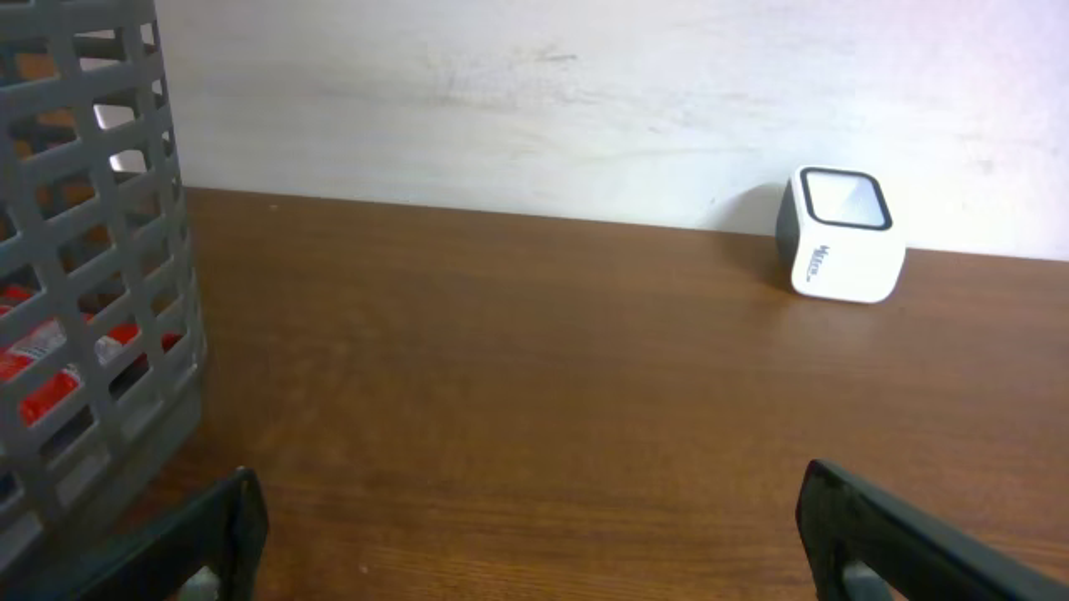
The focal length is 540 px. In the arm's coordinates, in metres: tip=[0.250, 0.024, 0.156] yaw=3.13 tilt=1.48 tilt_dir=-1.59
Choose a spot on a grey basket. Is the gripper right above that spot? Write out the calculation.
Grey basket: pixel (97, 201)
Going straight down, the gripper lands: below the picture
Error right in the picture ≈ -0.163 m
Error up in the picture ≈ 0.126 m
Picture right, in the arm's axes = (cos(yaw), sin(yaw)) = (cos(3.13), sin(3.13)) = (-1.000, 0.012)
Picture up, in the arm's axes = (-sin(yaw), cos(yaw)) = (-0.012, -1.000)
Move = error right · picture right + error up · picture up = -0.163 · (-1.000, 0.012) + 0.126 · (-0.012, -1.000) = (0.161, -0.128) m
Goal = tip + move = (0.250, 0.024) + (0.161, -0.128) = (0.411, -0.104) m
Distance to move = √(0.161² + (-0.128)²) = 0.206 m
Lined up (within 0.02 m)? 0.206 ≥ 0.02, so no
